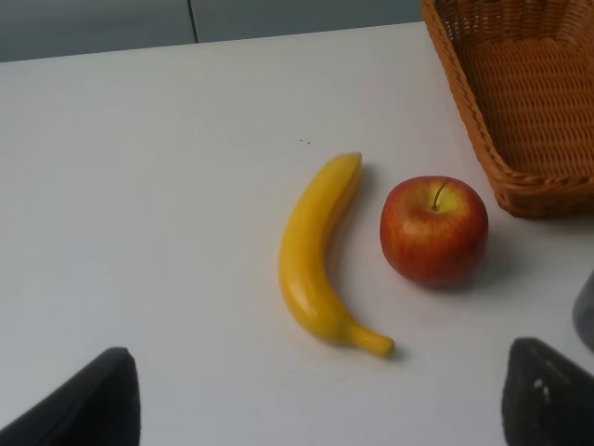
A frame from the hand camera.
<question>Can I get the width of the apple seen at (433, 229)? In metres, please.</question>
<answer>About 0.076 metres, judging by the image.</answer>
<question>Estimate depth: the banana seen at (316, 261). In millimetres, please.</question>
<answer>It's roughly 424 millimetres from the lens.</answer>
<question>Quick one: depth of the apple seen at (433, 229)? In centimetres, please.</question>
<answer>Close to 39.0 centimetres.</answer>
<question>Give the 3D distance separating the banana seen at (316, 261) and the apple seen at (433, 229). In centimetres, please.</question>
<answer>Roughly 9.1 centimetres in a straight line.</answer>
